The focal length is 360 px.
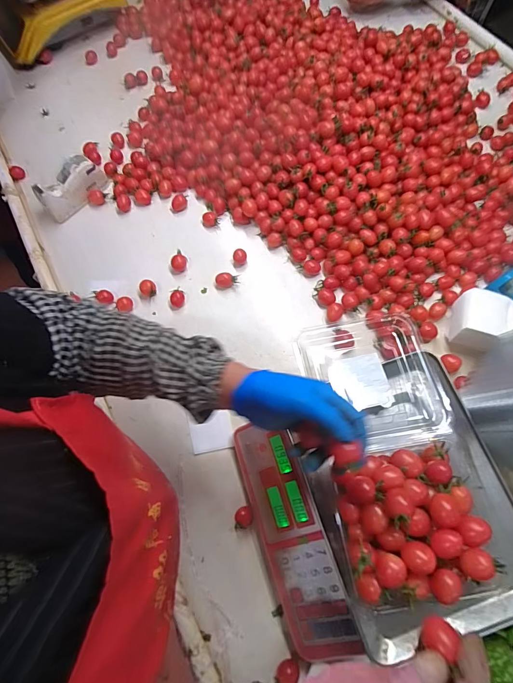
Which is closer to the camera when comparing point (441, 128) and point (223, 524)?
point (223, 524)

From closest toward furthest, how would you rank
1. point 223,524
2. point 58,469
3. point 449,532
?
point 58,469, point 449,532, point 223,524

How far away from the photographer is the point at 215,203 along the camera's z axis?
752 millimetres

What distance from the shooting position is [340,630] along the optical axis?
1.496ft

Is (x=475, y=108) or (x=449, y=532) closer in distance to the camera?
(x=449, y=532)

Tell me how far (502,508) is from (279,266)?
20.57 inches

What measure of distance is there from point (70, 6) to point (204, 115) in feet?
1.509

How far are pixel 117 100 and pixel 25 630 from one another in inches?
41.36

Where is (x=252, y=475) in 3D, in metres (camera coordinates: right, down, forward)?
(-0.006, 0.207, 0.560)

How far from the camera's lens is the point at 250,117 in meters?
0.767

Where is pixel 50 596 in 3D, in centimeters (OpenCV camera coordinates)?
(-12.3, 15.2, 21.6)

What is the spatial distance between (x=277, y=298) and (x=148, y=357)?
36.5 cm

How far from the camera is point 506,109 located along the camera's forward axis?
2.713ft

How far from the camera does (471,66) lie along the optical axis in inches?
34.25

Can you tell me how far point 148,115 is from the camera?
853mm

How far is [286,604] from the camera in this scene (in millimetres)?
499

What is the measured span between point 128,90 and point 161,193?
1.115 feet

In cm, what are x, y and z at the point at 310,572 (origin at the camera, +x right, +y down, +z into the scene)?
(7.3, 31.1, 48.6)

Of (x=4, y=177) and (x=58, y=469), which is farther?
(x=4, y=177)

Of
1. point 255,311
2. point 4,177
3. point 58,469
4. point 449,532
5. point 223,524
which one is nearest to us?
point 58,469

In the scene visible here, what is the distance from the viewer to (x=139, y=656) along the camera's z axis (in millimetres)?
283

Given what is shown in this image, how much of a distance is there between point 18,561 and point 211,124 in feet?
2.681

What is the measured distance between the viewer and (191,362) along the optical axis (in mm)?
379
